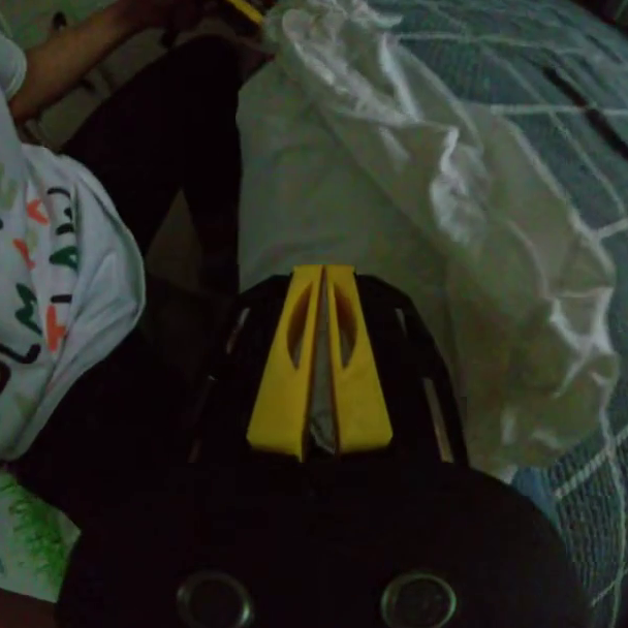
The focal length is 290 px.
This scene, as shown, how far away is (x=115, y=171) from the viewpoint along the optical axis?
1.313 ft

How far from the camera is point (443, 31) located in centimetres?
37.7

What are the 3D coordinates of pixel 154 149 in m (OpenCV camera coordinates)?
(-0.309, -0.295, 0.443)

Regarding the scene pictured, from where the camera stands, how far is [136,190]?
44.2 centimetres

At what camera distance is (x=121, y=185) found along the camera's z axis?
41.5 centimetres

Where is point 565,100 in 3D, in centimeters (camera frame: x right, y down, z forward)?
(48.8, -39.6, 32.0)

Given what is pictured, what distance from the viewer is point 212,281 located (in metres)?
0.890

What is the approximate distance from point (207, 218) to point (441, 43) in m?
0.702

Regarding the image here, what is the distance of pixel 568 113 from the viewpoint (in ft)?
1.027

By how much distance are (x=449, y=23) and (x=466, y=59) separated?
19.3 centimetres

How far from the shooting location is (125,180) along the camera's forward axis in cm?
41.8

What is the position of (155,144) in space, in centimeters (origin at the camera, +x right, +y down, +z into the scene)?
(-30.8, -30.5, 44.1)

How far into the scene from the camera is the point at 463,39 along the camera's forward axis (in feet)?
1.208

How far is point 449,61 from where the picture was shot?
0.347 m
